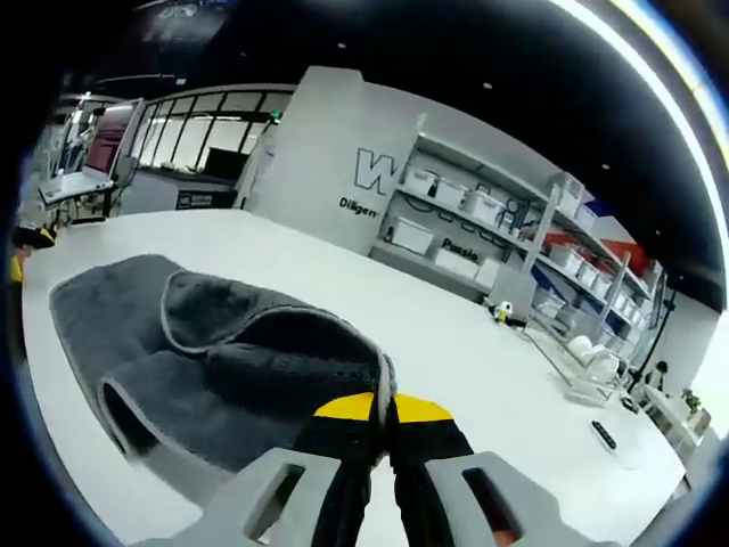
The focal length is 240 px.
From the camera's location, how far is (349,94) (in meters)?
2.276

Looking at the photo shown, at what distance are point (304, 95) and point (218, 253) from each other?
9.482 ft

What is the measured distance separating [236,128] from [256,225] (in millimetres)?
3728

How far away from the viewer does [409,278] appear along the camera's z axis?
106.4 cm

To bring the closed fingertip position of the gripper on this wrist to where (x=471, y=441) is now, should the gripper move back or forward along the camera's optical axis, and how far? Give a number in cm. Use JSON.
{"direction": "forward", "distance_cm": 14.5}

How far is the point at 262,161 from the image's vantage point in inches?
93.04

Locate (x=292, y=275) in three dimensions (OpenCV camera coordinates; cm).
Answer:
(-22.4, -2.2, 60.3)

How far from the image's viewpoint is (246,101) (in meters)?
2.863

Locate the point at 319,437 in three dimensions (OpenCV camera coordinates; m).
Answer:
(-0.020, 0.051, 0.067)

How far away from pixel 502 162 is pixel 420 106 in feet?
3.964

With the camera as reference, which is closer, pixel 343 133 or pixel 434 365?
pixel 434 365

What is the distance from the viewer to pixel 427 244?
2.393 meters

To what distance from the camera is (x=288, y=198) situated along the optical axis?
2673 millimetres

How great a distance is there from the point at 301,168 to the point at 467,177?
1972 mm

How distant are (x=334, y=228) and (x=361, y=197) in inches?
19.36

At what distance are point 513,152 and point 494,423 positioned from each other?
3105 millimetres

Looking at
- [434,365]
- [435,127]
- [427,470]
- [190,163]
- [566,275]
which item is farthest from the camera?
[190,163]

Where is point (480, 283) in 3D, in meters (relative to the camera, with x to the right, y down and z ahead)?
(1.033, -0.005, 2.295)

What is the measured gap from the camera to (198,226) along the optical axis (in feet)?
2.162

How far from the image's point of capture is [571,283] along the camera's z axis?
2543mm

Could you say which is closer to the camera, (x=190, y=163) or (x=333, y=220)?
(x=333, y=220)

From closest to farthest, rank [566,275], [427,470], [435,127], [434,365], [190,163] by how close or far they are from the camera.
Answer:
[427,470] → [434,365] → [566,275] → [435,127] → [190,163]

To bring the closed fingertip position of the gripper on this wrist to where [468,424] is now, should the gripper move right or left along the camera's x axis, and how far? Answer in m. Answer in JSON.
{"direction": "right", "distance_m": 0.129}

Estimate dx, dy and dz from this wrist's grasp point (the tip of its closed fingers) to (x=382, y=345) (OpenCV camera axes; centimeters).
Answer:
(-0.3, 6.4, 32.6)

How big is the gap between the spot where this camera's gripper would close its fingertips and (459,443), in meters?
0.065

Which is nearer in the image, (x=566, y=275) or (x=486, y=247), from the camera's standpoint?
(x=566, y=275)

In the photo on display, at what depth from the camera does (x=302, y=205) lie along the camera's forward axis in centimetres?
272.0
